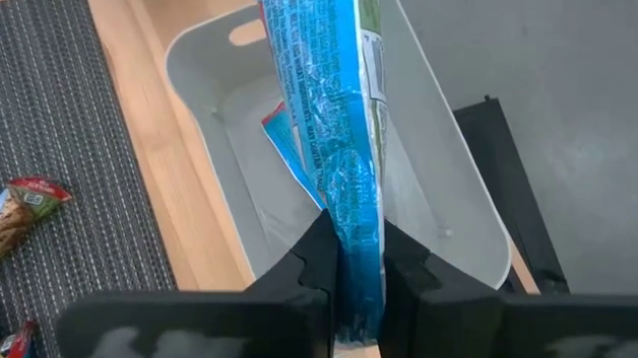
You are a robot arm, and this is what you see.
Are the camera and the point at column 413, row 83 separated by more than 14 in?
no

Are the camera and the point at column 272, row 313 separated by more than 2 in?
no

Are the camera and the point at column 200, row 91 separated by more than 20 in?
no

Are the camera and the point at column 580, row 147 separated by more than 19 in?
yes

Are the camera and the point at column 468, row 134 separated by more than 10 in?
yes

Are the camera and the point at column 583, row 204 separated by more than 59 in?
no

